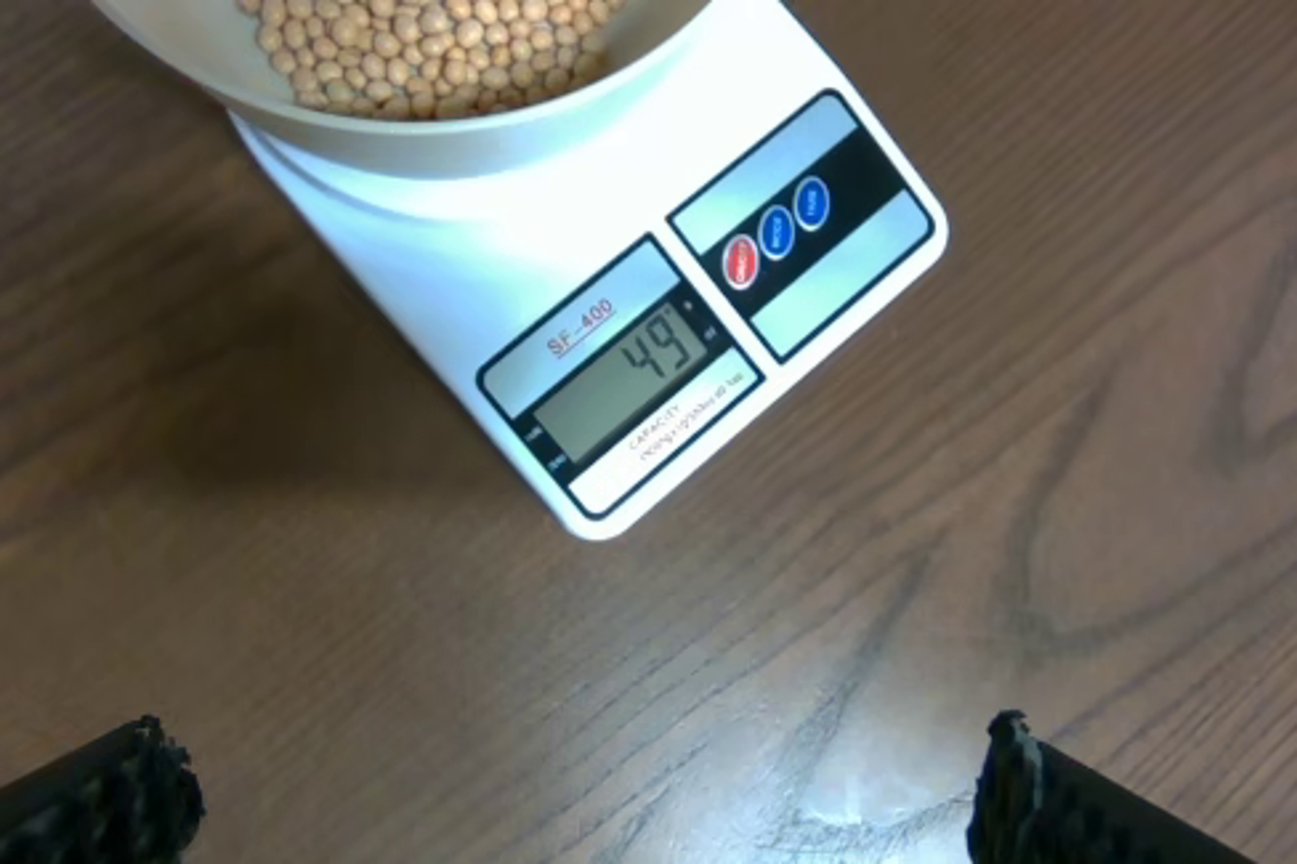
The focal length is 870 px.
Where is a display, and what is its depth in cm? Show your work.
Location: (628, 376)
Edge pixels: (553, 439), (688, 328)
Size in the image = sqrt((688 - 553)^2 + (439 - 328)^2) = 175 px
Real size: about 5.2 cm
Depth = focal length * real size / size in the image = 870 * 5.2 / 175 = 25.9 cm
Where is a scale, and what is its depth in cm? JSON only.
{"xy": [623, 288], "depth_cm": 25.2}
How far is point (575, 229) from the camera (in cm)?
25.0
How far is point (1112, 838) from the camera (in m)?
0.077
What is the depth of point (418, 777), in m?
0.254
